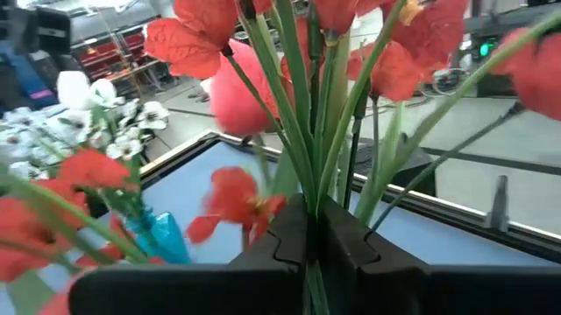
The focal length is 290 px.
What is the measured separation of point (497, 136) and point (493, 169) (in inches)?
14.50

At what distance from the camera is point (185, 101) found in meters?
5.020

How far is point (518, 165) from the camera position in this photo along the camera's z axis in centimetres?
157.5

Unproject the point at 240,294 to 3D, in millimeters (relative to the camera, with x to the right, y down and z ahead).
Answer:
(-5, 16, 34)

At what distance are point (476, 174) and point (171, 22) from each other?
190.6 cm

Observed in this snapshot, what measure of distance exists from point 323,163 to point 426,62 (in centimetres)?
5.2

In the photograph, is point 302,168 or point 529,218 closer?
point 302,168

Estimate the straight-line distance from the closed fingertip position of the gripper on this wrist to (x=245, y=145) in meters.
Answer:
0.689

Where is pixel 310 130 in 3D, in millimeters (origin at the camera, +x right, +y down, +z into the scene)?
(10, -10, 103)

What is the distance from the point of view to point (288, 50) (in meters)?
0.094

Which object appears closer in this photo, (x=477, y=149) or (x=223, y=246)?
(x=223, y=246)

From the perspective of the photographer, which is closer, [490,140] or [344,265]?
[344,265]

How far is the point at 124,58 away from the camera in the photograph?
16.252ft

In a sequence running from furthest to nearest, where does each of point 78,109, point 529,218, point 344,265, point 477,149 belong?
point 477,149 → point 529,218 → point 78,109 → point 344,265

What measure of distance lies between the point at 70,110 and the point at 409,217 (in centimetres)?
46.7

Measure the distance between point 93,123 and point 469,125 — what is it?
2.324 metres

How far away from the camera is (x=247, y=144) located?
78.5 centimetres

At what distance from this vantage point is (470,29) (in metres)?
2.248

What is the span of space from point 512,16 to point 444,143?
3.815 ft

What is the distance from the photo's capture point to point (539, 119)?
185.0cm

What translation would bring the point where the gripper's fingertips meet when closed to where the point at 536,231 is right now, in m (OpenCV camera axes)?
(0.279, 0.065, 0.211)

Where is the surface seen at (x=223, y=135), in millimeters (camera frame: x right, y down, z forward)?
(-192, -76, 899)

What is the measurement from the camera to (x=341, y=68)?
98 millimetres

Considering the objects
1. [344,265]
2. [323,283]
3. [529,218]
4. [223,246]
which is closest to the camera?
[344,265]

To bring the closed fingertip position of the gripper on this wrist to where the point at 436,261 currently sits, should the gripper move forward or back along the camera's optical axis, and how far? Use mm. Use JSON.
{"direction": "forward", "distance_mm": 239}

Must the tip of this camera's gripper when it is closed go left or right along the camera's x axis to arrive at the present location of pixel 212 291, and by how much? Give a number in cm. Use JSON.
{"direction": "left", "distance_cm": 1.9}

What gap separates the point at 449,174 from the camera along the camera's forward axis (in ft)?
5.513
